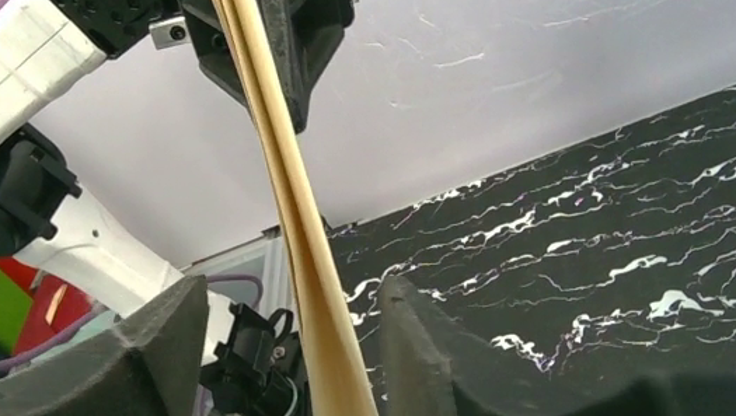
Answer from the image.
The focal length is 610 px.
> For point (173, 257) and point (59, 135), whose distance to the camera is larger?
Point (173, 257).
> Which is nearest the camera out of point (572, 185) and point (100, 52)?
Point (100, 52).
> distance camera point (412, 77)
75.0 cm.
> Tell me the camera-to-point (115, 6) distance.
30.6 cm.
